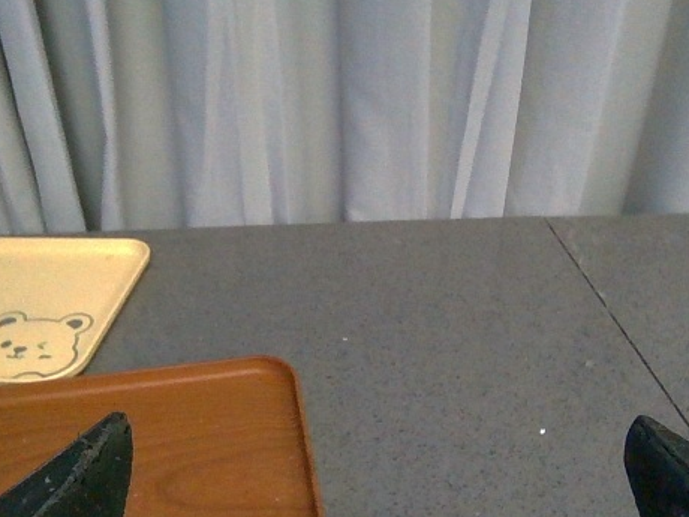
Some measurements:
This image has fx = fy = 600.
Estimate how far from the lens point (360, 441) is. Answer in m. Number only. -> 0.406
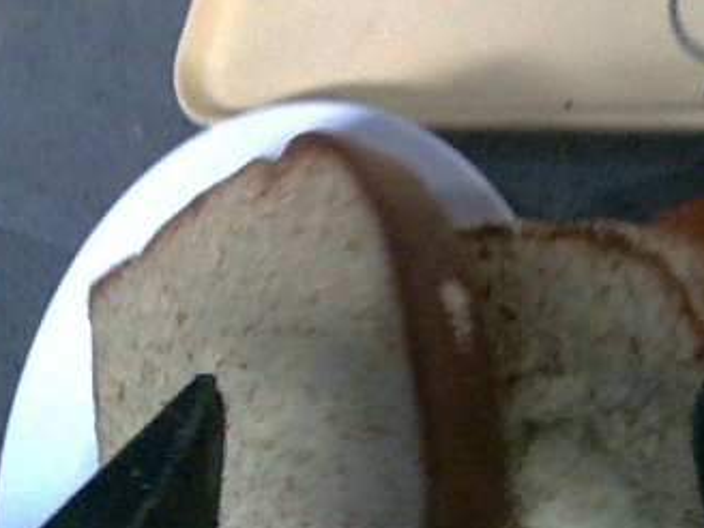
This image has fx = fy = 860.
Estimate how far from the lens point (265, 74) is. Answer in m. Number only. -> 0.305
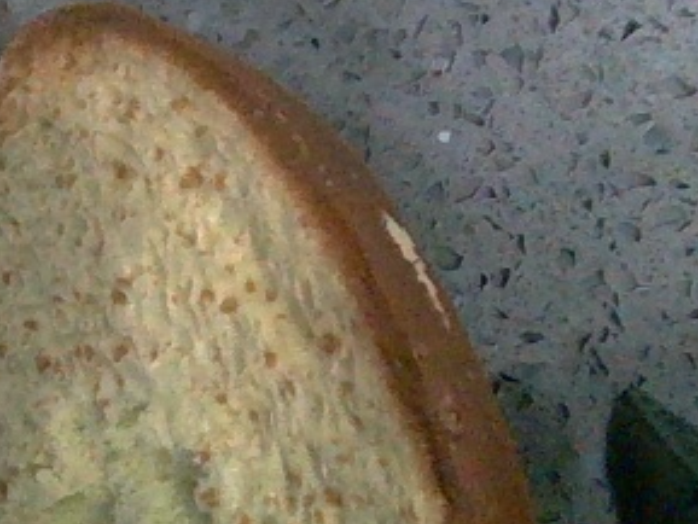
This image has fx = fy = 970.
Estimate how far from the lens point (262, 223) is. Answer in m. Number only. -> 0.088
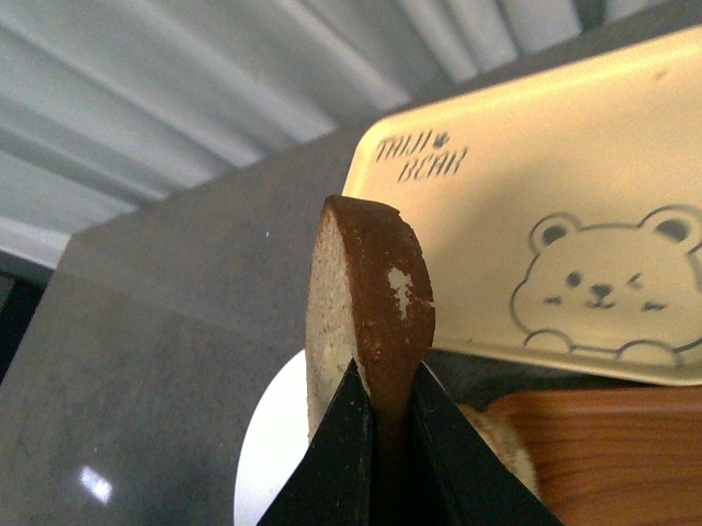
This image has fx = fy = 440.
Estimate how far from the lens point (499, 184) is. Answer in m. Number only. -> 0.328
